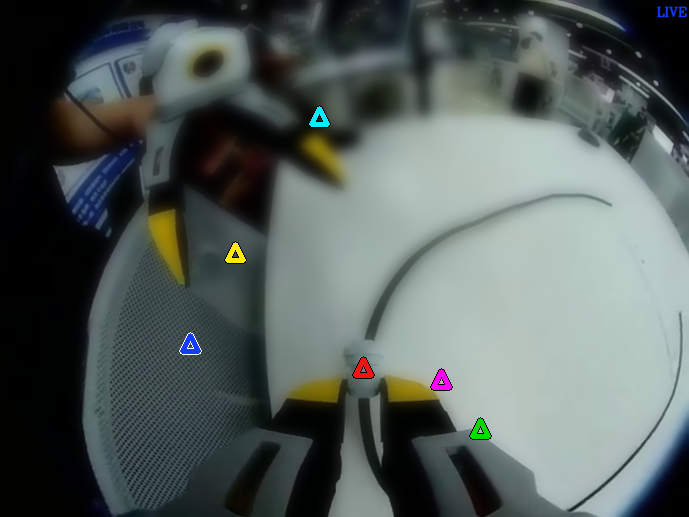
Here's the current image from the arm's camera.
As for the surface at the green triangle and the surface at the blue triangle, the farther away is the surface at the blue triangle.
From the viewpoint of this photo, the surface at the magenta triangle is 167 millimeters away.
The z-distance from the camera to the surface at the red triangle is 114 millimeters.
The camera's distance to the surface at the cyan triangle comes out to 1339 millimeters.
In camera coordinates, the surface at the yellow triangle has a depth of 254 millimeters.
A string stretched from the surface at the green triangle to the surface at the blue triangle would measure 270 millimeters.
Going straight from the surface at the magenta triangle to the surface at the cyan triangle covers 1679 millimeters.
